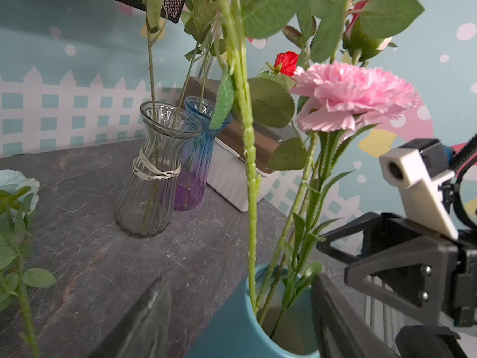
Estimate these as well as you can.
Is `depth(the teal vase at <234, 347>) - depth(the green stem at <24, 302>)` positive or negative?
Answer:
negative
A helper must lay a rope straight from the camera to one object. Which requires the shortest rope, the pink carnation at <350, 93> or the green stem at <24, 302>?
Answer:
the pink carnation
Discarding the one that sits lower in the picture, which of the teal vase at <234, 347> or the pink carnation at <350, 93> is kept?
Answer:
the pink carnation
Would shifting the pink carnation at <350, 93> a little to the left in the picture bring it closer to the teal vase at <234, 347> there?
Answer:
yes
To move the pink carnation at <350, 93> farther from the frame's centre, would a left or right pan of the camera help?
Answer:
left
